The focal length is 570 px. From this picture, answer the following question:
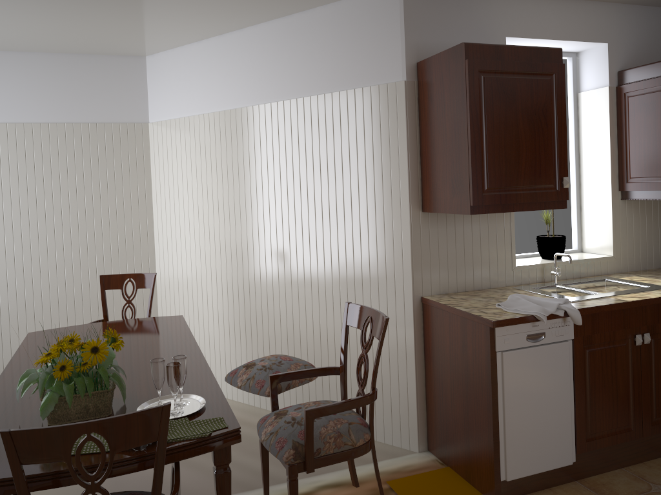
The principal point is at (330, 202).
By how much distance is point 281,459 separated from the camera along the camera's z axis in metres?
1.88

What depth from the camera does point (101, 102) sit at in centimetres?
418

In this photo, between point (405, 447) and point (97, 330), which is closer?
point (97, 330)

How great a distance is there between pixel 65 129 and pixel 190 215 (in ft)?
3.61

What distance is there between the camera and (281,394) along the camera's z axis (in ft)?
11.7

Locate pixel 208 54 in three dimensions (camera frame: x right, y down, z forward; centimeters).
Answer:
(-83, -100, 386)

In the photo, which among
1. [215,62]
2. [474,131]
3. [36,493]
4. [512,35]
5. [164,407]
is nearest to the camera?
[164,407]

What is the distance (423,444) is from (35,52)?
3620 mm

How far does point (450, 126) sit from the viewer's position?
269cm

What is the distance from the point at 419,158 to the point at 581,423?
1473 mm

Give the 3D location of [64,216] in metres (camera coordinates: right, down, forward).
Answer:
(-1.91, 0.10, 4.10)

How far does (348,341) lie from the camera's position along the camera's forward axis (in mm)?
3240

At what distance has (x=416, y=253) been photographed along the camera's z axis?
298 cm

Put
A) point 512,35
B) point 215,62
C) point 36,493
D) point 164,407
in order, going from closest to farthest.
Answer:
point 164,407 → point 36,493 → point 512,35 → point 215,62

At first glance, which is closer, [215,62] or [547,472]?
[547,472]

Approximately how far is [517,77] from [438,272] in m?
1.07

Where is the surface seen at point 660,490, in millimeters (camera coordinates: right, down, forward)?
(1466, 1282, 2533)

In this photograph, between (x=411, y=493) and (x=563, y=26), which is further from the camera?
(x=563, y=26)

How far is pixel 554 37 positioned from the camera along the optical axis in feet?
10.8

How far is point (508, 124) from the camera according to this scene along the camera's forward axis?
262 cm

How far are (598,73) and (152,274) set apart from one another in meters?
2.96

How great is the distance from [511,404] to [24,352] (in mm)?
2100

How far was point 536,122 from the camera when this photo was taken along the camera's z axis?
2676 mm
